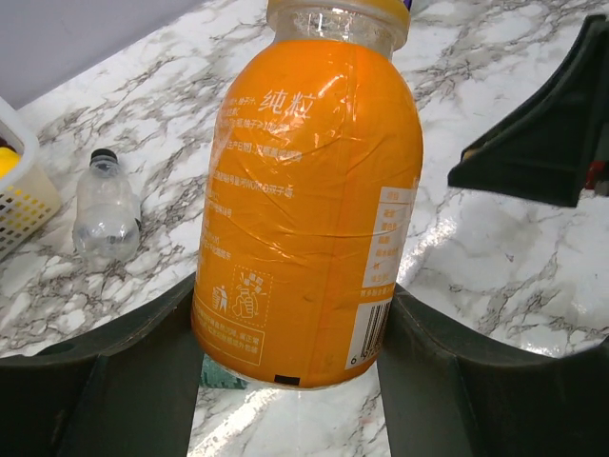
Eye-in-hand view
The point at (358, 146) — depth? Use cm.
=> 8.8
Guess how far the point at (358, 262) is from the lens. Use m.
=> 0.095
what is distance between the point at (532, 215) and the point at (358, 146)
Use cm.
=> 39.2
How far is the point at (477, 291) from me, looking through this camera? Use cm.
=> 37.5
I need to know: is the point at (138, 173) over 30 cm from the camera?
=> Yes.
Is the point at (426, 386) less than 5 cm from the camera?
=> No.
